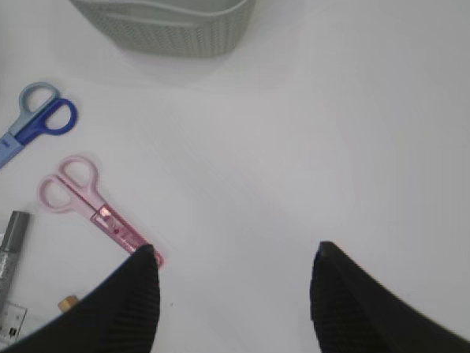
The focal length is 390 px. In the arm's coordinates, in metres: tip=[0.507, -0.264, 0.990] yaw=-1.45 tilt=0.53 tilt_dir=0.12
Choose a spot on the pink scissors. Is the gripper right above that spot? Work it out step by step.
Pink scissors: at (87, 201)
Where the gripper would land: (228, 228)
Offset right in the picture ≈ -0.118 m
Offset up in the picture ≈ 0.023 m
Picture right, in the arm's axes = (cos(yaw), sin(yaw)) = (cos(-1.45), sin(-1.45)) = (0.121, -0.993)
Picture up, in the arm's axes = (-sin(yaw), cos(yaw)) = (0.993, 0.121)
Move = offset right × picture right + offset up × picture up = -0.118 × (0.121, -0.993) + 0.023 × (0.993, 0.121) = (0.009, 0.120) m
Goal = tip + move = (0.507, -0.264) + (0.009, 0.120) = (0.516, -0.144) m
Length of the move = √(0.009² + 0.120²) = 0.120 m
Lined up (within 0.02 m)? 0.120 ≥ 0.02, so no
